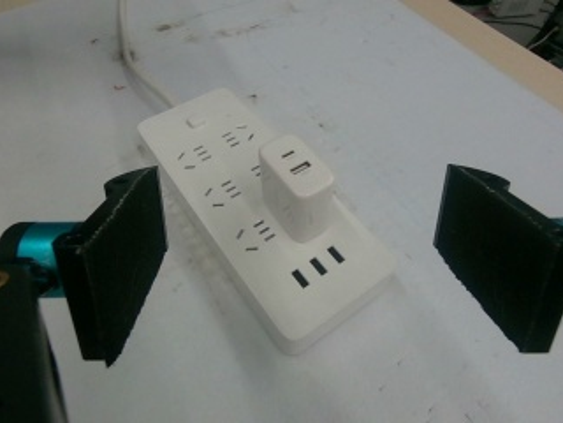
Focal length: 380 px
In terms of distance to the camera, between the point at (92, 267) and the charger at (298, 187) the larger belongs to the charger at (298, 187).
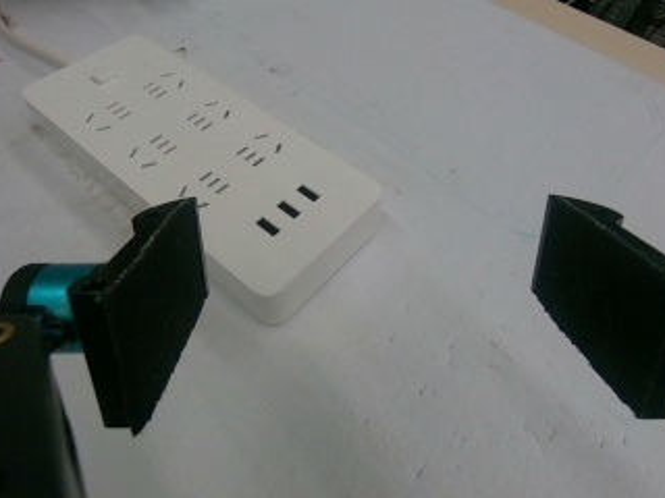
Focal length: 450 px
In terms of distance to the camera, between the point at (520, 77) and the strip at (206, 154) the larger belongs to the point at (520, 77).
